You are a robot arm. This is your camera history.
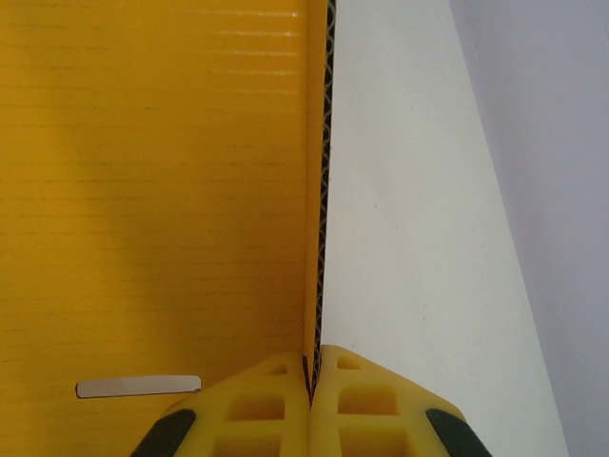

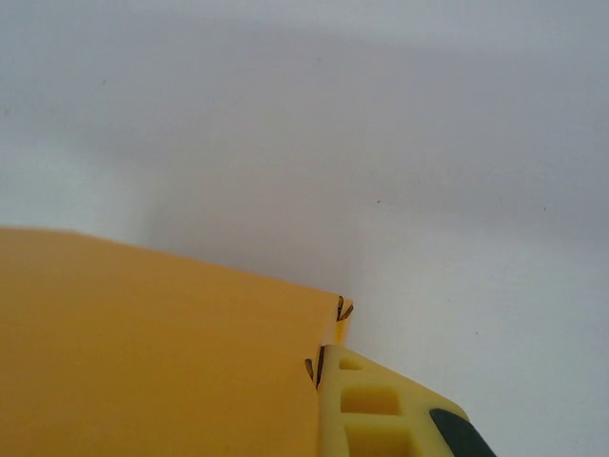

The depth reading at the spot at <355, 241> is 23 cm.
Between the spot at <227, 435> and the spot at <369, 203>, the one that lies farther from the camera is the spot at <369, 203>.
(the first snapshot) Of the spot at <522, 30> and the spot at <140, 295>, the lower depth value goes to the spot at <140, 295>.
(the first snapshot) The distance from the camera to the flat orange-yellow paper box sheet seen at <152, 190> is 11 cm.
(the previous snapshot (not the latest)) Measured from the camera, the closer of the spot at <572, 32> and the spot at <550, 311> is the spot at <572, 32>.
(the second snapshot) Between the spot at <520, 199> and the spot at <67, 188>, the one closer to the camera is the spot at <520, 199>.
